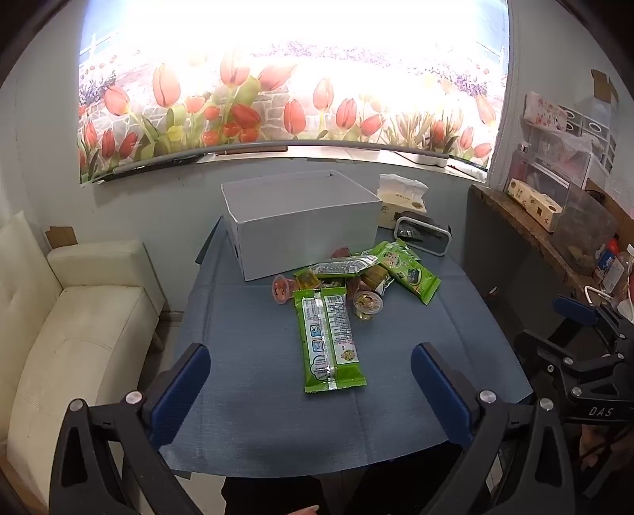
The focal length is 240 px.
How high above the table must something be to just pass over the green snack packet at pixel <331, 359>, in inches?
1.6
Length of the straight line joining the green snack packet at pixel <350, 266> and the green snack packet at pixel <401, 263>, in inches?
5.6
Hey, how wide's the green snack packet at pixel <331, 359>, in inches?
2.6
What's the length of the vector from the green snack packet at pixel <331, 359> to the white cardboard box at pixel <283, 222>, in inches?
8.8
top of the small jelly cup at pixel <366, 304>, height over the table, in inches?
1.1
